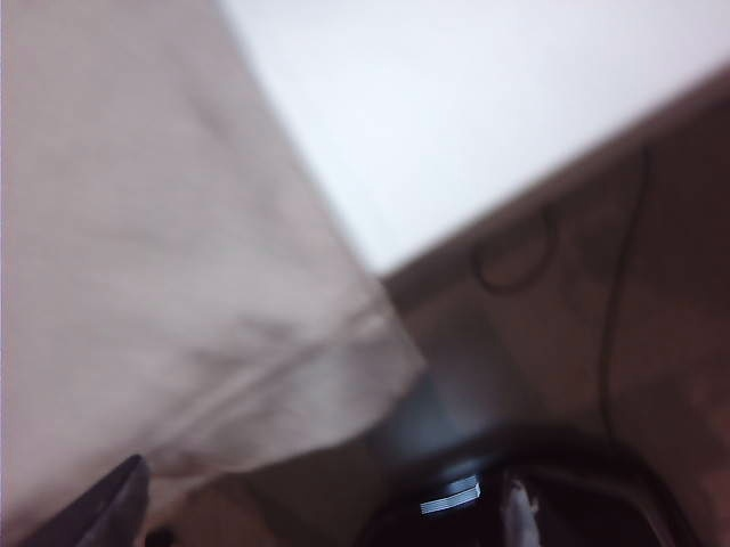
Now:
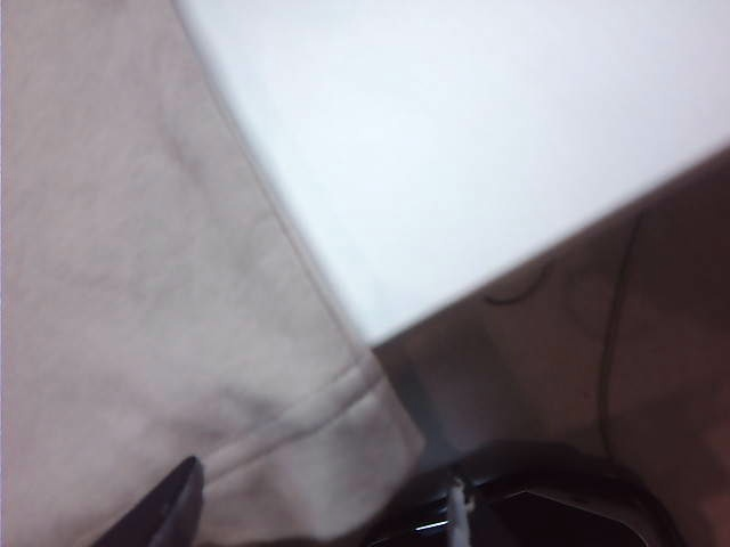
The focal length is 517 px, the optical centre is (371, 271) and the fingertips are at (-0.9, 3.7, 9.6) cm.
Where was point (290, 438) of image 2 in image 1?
[307, 358]
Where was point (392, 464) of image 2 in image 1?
[395, 376]
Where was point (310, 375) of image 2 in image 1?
[323, 298]
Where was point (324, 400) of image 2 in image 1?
[338, 321]
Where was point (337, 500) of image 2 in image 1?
[342, 408]
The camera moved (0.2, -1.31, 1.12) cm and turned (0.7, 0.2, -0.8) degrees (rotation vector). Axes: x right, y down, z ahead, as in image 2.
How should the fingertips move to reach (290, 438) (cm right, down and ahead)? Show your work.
Same point in image 1: (307, 358)
Lens distortion: small
Corrected for the turn = (307, 358) rotated by (-0.7, -0.2, 0.8) degrees = (304, 364)
Parallax in y = 364 - 438 = -74 px
Pixels from centre = 364 - 271 = 93 px
Depth = (focal length * move down - pixels from centre * move ahead) / parallax = (517 * (-1.31) - 93 * 1.12) / (-74) = (-677.27 - 104.16) / (-74) = -781.43 / (-74) = 10.6 cm
Right of the camera = (x - centre x) * depth / focal length = (290 - 371) * 10.6 / 517 = -1.7 cm
Down from the camera = (y - centre y) * depth / focal length = (438 - 271) * 10.6 / 517 = 3.4 cm
From the fingertips = (right, down, depth) - fingertips = (-1.7, 3.4, 10.6) - (-0.9, 3.7, 9.6) = (-0.8, -0.3, 1.0) cm
Between the fingers? maybe
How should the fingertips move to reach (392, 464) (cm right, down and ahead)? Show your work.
Same point in image 1: (395, 376)
Lens distortion: small
Corrected for the turn = (395, 376) rotated by (-0.7, -0.2, 0.8) degrees = (392, 383)
Parallax in y = 383 - 464 = -81 px
Pixels from centre = 383 - 271 = 112 px
Depth = (focal length * move down - pixels from centre * move ahead) / parallax = (517 * (-1.31) - 112 * 1.12) / (-81) = (-677.27 - 125.44) / (-81) = -802.71 / (-81) = 9.9 cm
Right of the camera = (x - centre x) * depth / focal length = (392 - 371) * 9.9 / 517 = 0.4 cm
Down from the camera = (y - centre y) * depth / focal length = (464 - 271) * 9.9 / 517 = 3.7 cm
From the fingertips = (right, down, depth) - fingertips = (0.4, 3.7, 9.9) - (-0.9, 3.7, 9.6) = (1.3, 0.0, 0.3) cm
Between the fingers? yes
